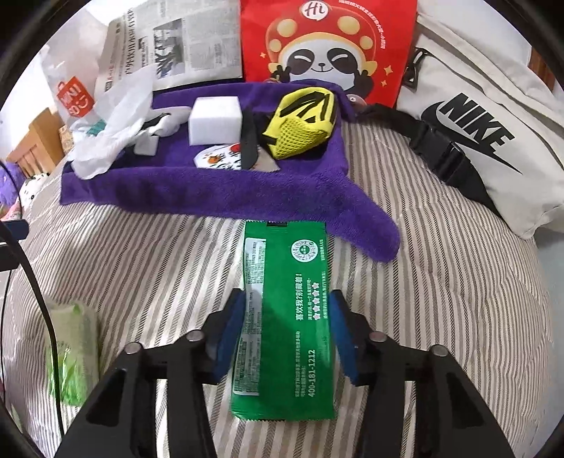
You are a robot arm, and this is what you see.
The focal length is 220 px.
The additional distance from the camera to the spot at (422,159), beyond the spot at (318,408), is thirteen centimetres.
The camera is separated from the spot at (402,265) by fourteen centimetres.
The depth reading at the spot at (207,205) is fifteen centimetres.
